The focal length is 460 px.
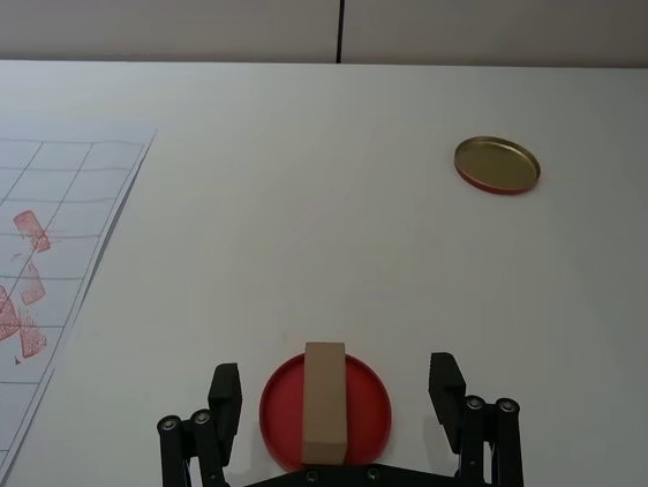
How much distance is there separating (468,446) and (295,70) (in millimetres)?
379

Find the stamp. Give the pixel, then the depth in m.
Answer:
(324, 399), 0.194 m

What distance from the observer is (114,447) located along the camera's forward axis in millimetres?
211

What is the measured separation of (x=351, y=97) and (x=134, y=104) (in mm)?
188

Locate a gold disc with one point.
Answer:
[497, 164]

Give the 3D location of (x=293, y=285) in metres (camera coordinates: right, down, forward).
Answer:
(-0.019, 0.026, 0.279)

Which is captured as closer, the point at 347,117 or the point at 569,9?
the point at 347,117

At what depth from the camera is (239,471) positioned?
20.7 cm

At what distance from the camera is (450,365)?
16.9cm

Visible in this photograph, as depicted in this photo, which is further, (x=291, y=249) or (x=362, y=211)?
(x=362, y=211)

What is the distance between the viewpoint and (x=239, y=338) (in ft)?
0.830

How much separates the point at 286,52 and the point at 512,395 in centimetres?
36.3

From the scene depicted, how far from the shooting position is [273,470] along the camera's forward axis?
0.208 meters

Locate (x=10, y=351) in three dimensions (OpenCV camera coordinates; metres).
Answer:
(-0.167, 0.058, 0.238)

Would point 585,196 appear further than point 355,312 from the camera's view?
Yes

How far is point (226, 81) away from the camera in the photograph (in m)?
0.416

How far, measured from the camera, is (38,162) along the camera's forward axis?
335 millimetres

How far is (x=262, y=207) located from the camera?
0.321 metres

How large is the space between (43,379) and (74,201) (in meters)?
0.131
